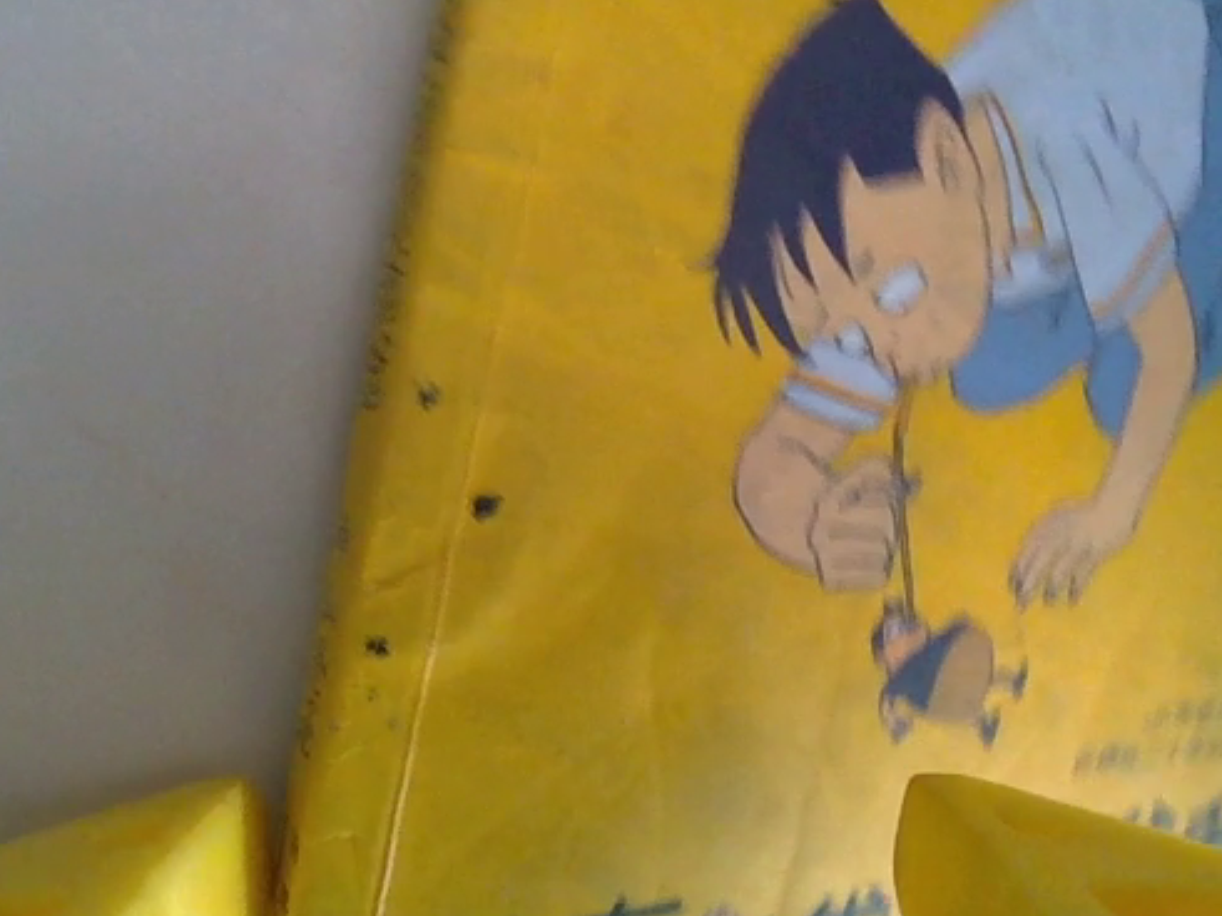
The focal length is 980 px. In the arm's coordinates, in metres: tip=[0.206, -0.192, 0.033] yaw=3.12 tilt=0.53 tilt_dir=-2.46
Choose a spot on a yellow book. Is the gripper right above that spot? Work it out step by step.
Yellow book: at (859, 401)
Spot straight below the gripper: (566, 803)
Offset right in the image: about 0.033 m
Offset up in the image: about 0.040 m
Image right, in the arm's axes = (cos(yaw), sin(yaw)) = (cos(3.12), sin(3.12)) = (-1.000, 0.022)
Image up, in the arm's axes = (-sin(yaw), cos(yaw)) = (-0.022, -1.000)
Move = offset right * image right + offset up * image up = 0.033 * (-1.000, 0.022) + 0.040 * (-0.022, -1.000) = (-0.034, -0.039) m
New position = tip + move = (0.206, -0.192) + (-0.034, -0.039) = (0.172, -0.231) m
Distance to move = sqrt((-0.034)^2 + (-0.039)^2) = 0.052 m
Lined up (within 0.02 m)? 0.052 >= 0.02, so no
